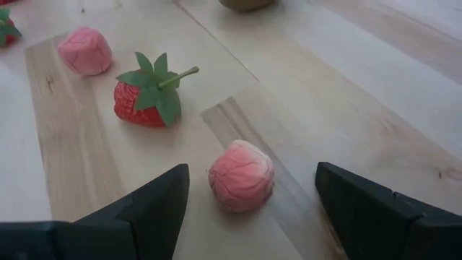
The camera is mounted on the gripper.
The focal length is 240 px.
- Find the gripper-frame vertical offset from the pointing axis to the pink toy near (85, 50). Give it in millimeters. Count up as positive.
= 52
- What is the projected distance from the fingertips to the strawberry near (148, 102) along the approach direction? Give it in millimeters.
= 21
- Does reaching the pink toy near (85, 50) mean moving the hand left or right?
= left
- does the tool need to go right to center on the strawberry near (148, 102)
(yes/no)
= No
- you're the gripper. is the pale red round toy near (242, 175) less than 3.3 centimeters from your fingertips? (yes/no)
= Yes
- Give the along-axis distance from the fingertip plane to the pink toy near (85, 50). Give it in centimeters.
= 6.3
